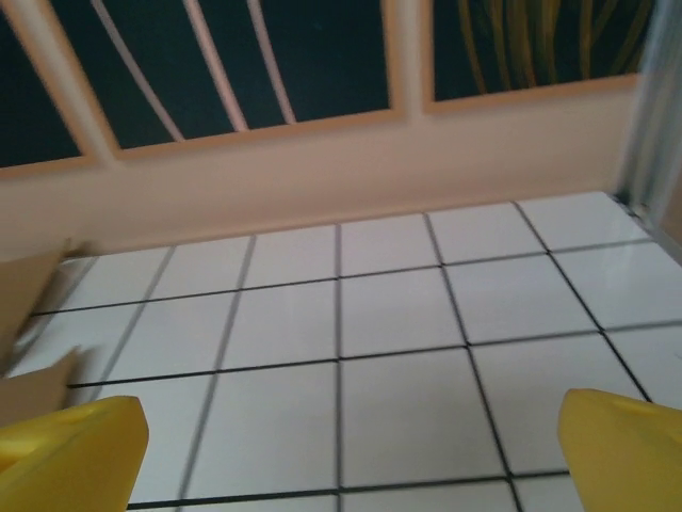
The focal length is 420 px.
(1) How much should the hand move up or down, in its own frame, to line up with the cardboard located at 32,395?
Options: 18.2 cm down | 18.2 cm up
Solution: 18.2 cm down
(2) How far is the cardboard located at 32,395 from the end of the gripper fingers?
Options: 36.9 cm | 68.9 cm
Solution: 36.9 cm
